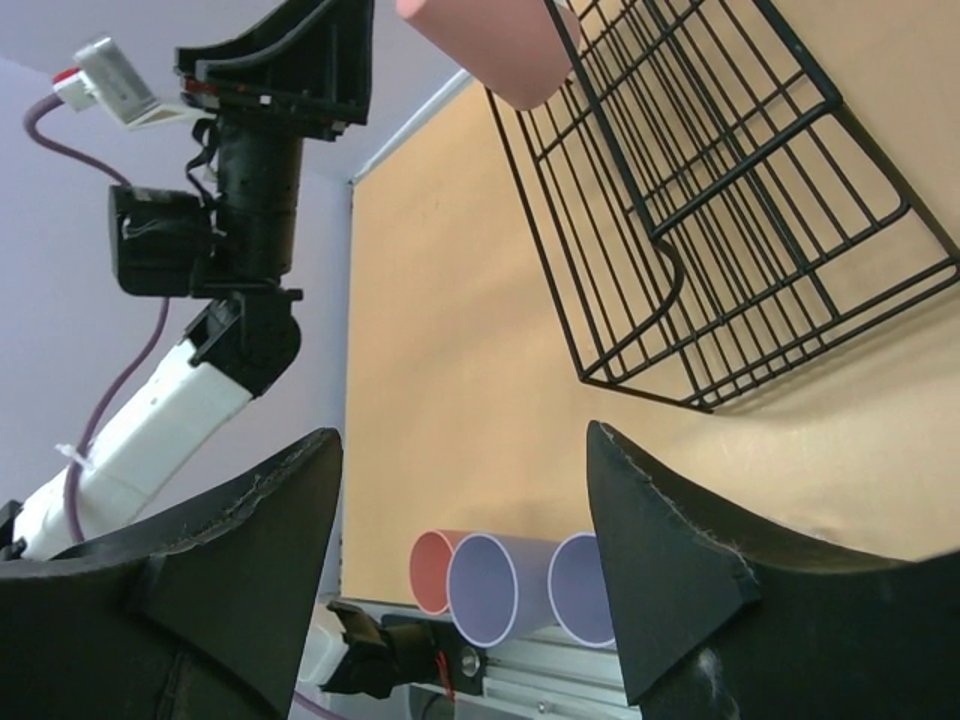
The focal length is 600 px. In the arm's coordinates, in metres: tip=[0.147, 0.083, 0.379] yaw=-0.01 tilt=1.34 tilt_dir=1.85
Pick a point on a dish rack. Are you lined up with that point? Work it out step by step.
Dish rack: pixel (717, 213)
Where the gripper would land if lowered straight down: (920, 508)
Gap right in the image ≈ -0.092 m
Gap up in the image ≈ 0.255 m
Image right, in the arm's axes = (cos(yaw), sin(yaw)) = (cos(-0.01), sin(-0.01)) = (1.000, -0.010)
Image up, in the arm's axes = (-sin(yaw), cos(yaw)) = (0.010, 1.000)
Move = gap right · image right + gap up · image up = -0.092 · (1.000, -0.010) + 0.255 · (0.010, 1.000) = (-0.089, 0.256) m
Goal = tip + move = (0.147, 0.083) + (-0.089, 0.256) = (0.058, 0.339) m
Distance to move = √((-0.089)² + 0.256²) = 0.271 m
Lined up (within 0.02 m)? 0.271 ≥ 0.02, so no
